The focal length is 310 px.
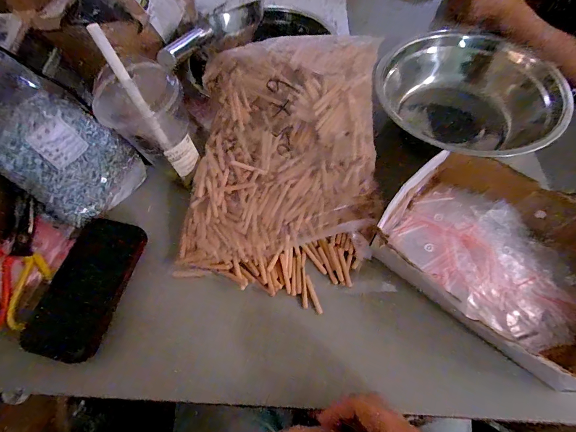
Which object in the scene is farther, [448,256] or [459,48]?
[459,48]

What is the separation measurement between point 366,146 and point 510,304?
24.2 cm

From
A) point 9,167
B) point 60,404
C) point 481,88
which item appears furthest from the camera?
point 481,88

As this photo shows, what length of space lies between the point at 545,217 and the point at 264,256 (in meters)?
0.344

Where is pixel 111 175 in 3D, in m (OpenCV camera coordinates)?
(-0.240, -0.055, 0.417)

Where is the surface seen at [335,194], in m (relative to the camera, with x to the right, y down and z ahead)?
(0.064, -0.029, 0.409)

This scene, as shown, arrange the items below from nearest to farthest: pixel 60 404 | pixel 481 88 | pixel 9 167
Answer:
1. pixel 9 167
2. pixel 60 404
3. pixel 481 88

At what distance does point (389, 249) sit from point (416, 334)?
9.9 centimetres

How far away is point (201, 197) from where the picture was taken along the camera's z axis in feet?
1.307

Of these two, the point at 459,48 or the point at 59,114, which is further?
the point at 459,48

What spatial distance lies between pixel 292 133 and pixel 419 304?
0.254 metres

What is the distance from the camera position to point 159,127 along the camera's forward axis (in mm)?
378

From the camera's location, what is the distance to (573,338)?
0.331 m

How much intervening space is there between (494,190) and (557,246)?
93mm

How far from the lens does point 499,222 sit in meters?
0.377

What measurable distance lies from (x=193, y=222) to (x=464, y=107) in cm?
44.8

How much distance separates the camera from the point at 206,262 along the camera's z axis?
0.381 m

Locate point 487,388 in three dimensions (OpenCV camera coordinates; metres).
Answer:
(0.211, 0.182, 0.324)

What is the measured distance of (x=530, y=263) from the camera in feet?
1.176

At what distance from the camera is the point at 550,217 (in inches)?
14.46

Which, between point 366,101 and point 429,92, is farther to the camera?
point 429,92

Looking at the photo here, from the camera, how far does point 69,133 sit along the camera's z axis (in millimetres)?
357

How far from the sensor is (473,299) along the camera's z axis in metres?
0.338
